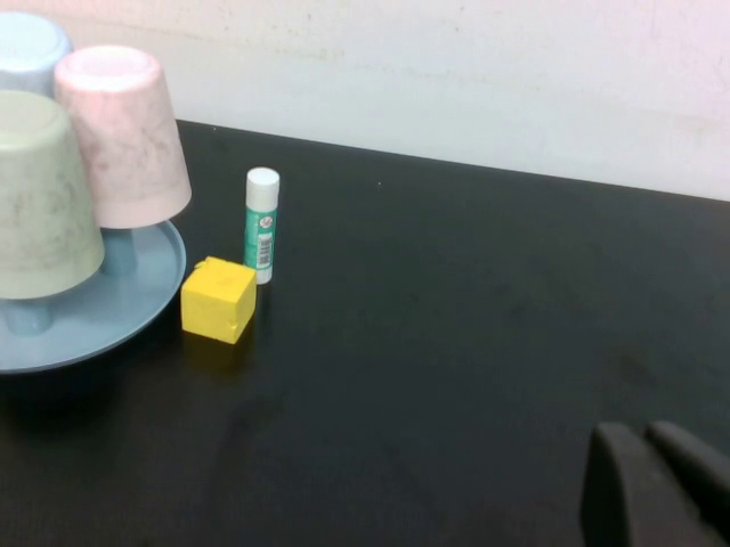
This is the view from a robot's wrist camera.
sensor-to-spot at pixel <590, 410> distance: 34.3 cm.
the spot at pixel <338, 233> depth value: 42.5 cm.
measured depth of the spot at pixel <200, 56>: 50.3 cm.
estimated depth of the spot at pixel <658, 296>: 42.1 cm.
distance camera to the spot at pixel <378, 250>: 41.7 cm.
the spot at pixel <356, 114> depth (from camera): 51.4 cm.
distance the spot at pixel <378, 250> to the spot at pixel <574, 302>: 11.9 cm.
